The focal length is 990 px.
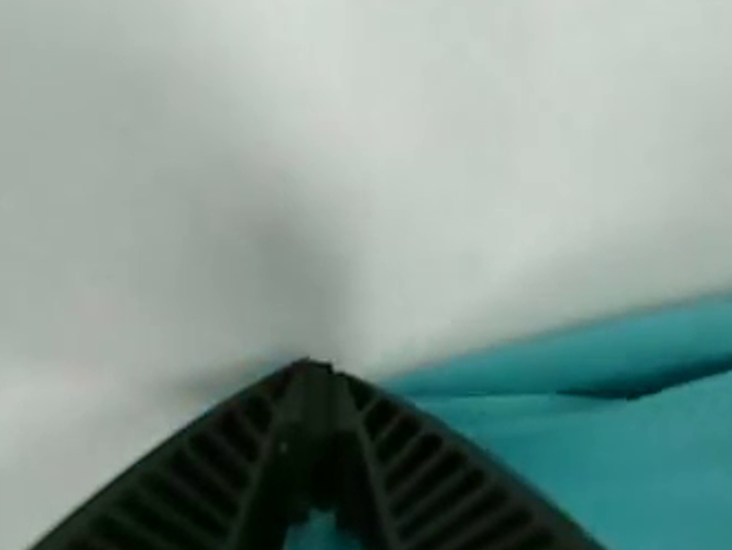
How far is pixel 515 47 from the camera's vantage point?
11.3 cm

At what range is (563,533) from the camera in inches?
3.83

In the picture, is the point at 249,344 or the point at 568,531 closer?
the point at 568,531

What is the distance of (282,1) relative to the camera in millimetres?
111

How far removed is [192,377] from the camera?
128 mm

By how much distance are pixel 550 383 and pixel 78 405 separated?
61 millimetres

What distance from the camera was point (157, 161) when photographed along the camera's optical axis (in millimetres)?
117

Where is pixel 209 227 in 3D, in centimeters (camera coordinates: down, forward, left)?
(-0.6, 12.0, 1.9)

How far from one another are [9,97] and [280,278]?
1.48 inches

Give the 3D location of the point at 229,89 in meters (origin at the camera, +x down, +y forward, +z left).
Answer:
(-0.021, 0.114, 0.016)

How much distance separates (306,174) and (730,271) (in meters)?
0.05

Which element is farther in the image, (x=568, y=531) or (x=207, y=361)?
(x=207, y=361)

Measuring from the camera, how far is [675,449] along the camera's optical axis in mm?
135

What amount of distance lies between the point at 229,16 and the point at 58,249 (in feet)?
0.12

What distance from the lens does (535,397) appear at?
131 mm

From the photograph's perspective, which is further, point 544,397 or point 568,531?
point 544,397

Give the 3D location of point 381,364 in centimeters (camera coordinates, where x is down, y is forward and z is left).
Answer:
(1.1, 12.7, -0.2)

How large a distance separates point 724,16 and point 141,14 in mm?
66

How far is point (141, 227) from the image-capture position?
120 millimetres

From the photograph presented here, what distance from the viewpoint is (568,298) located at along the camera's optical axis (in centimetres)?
12.4

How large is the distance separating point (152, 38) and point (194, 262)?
1.07 inches
